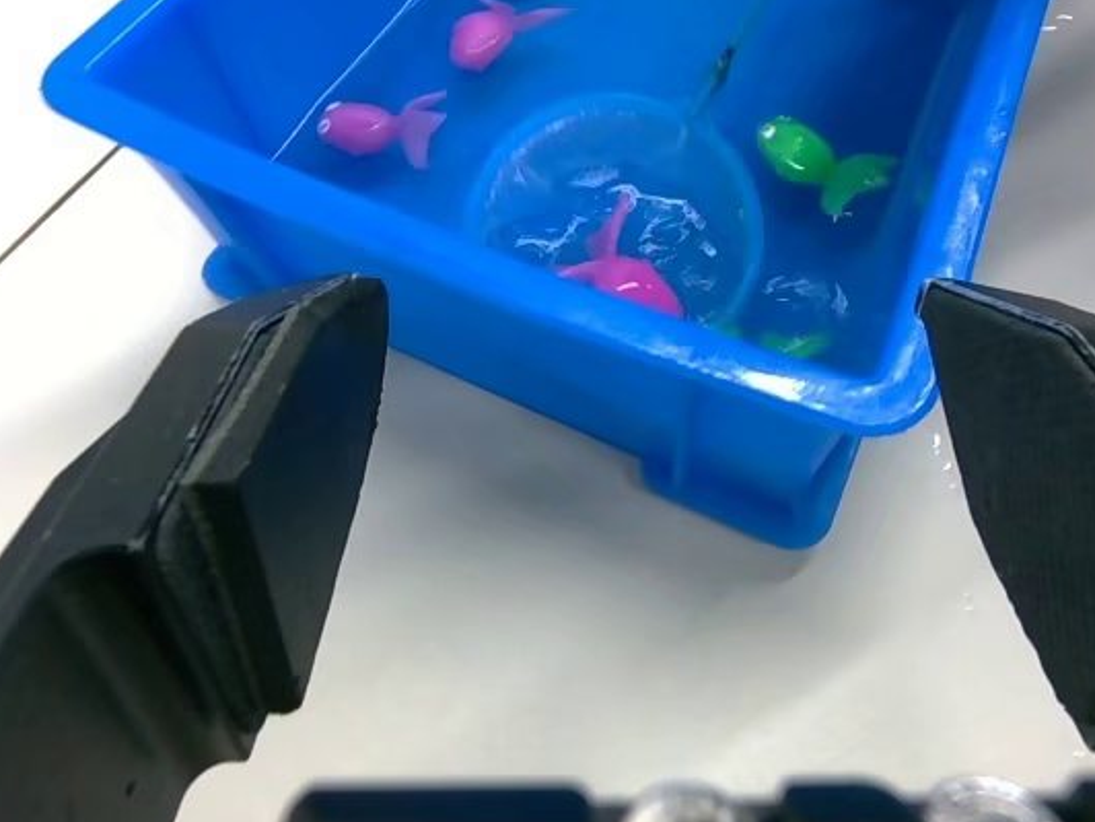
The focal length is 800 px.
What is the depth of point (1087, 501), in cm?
6.7
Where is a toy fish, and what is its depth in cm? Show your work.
Pixel: (791, 149)
Edges: (759, 148), (873, 191)
Apparent size = sqrt((873 - 759)**2 + (191 - 148)**2) = 122 px
True size ~ 3.4 cm
Distance from the camera = focal length * true size / apparent size = 800 * 3.4 / 122 = 22.3 cm
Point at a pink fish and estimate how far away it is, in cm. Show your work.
Pixel: (357, 128)
Edges: (318, 130), (435, 130)
Apparent size = 435 - 318 = 117 px
True size ~ 3.4 cm
Distance from the camera = focal length * true size / apparent size = 800 * 3.4 / 117 = 23.2 cm
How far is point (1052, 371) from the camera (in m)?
0.071
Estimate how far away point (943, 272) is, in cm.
14.6
